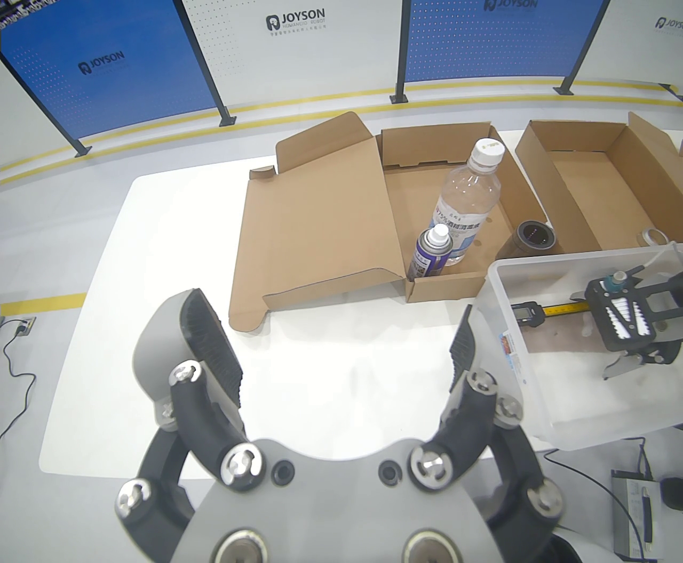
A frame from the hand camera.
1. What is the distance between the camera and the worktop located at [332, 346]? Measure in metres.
Estimated at 0.364m.
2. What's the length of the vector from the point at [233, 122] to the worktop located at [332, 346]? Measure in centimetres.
Looks like 253.5cm.
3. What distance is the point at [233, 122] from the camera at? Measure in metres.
About 2.156m from the camera.
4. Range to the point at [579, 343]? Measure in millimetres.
It's roughly 333mm from the lens.
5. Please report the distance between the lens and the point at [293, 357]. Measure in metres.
The point at [293, 357] sits about 0.362m away.
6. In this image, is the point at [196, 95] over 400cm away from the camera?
no
